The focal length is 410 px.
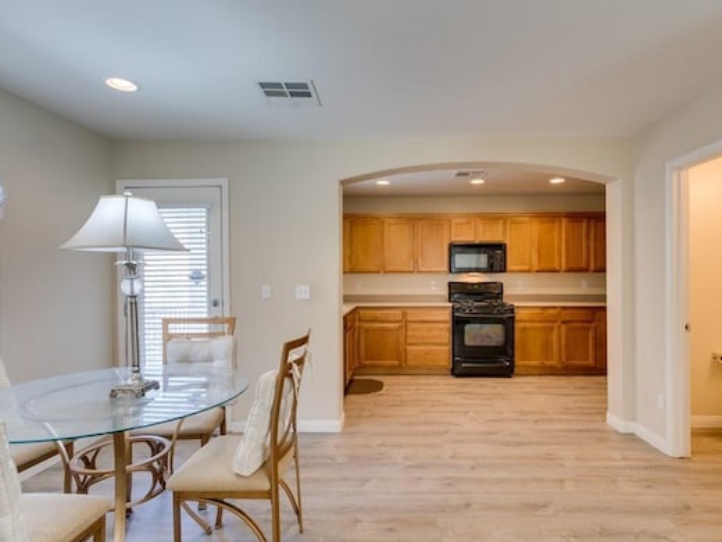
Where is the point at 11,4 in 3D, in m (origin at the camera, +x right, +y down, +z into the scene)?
(-1.38, -1.05, 1.69)

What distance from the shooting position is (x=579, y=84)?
2.29 meters

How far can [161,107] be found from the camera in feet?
8.97

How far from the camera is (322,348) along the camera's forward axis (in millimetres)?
3406

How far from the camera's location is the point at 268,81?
2.34 metres

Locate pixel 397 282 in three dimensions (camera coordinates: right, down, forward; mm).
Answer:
(531, 170, 5798)

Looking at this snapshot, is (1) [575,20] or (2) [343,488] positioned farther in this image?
(2) [343,488]

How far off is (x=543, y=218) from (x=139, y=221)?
488cm

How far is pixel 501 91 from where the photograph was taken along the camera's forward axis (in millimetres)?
2383

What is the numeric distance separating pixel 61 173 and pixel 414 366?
13.3ft

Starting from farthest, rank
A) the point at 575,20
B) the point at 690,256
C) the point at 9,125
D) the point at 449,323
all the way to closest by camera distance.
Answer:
the point at 449,323 > the point at 690,256 > the point at 9,125 > the point at 575,20

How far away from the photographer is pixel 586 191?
208 inches

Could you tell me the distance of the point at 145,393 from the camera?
183 cm

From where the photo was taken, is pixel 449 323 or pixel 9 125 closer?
pixel 9 125

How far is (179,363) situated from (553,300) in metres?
4.75

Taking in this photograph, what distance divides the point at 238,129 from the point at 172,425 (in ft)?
6.89

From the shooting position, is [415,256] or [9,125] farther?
[415,256]

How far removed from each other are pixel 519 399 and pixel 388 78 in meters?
3.34

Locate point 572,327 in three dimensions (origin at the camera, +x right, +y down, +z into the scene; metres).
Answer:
(2.66, 0.71, 5.02)

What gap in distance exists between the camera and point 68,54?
2.08 meters

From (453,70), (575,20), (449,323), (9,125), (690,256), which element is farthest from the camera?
(449,323)

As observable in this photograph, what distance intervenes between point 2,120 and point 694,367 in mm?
5098

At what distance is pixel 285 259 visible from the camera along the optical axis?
11.3ft
